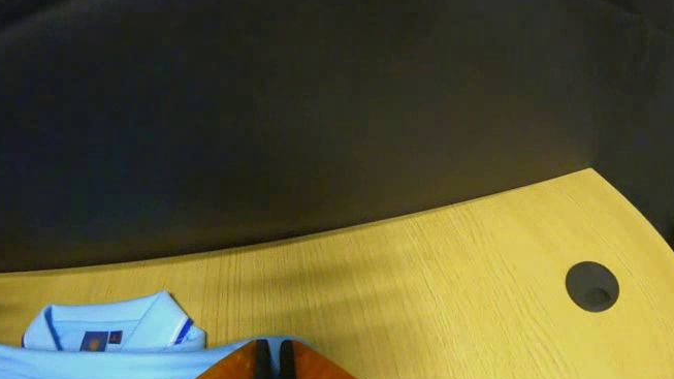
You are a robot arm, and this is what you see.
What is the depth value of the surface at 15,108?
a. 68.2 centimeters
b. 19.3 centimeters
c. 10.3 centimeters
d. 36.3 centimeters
c.
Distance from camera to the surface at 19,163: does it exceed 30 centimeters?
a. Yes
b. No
b.
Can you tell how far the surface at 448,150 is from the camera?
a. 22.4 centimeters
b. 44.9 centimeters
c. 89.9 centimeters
a.
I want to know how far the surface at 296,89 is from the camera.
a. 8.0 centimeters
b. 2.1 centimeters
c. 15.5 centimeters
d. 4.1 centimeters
c.
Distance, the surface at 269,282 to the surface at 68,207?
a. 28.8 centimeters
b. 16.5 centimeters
b.
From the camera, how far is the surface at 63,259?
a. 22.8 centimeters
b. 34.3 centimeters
a.
